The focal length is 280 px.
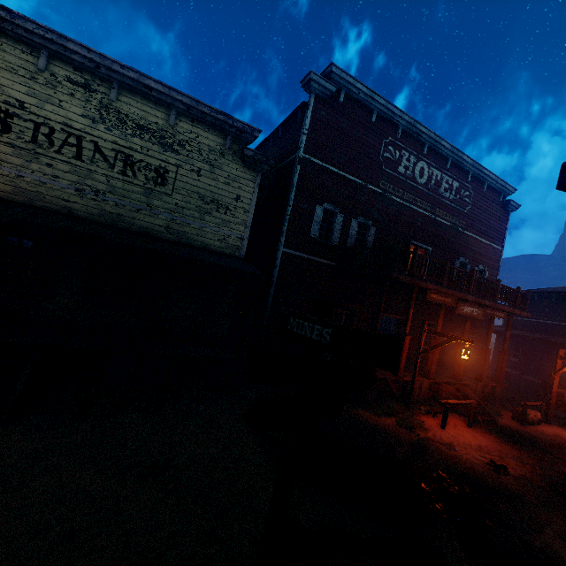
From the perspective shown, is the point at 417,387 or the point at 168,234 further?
the point at 417,387

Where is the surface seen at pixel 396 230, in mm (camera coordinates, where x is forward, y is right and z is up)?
(14367, 5769, 2671)

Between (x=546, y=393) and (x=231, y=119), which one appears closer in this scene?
(x=231, y=119)

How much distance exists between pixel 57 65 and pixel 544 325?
29.5 m

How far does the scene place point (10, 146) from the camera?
7.60m

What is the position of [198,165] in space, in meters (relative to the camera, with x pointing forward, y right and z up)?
(9.77, -2.92, 4.05)

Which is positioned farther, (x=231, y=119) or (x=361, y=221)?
(x=361, y=221)

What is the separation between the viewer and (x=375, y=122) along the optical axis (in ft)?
43.4

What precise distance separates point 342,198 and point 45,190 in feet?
34.7

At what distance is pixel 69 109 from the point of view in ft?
26.6

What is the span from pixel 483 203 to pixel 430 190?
4941 millimetres

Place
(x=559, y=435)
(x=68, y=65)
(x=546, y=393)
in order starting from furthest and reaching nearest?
(x=546, y=393) → (x=559, y=435) → (x=68, y=65)

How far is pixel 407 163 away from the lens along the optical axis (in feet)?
47.1

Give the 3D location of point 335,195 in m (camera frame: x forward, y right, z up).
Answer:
(12.52, 2.33, 3.89)

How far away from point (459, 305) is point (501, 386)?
6.56 metres

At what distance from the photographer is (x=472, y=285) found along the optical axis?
12281mm

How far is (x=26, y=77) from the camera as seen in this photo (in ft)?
25.1

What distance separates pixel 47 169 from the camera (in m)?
7.99

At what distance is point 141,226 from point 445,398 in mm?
13406

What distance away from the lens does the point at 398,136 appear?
13875 mm

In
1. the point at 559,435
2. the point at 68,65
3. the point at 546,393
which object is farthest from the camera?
the point at 546,393

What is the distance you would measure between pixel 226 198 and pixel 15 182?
5856mm

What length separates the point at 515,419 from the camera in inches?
474
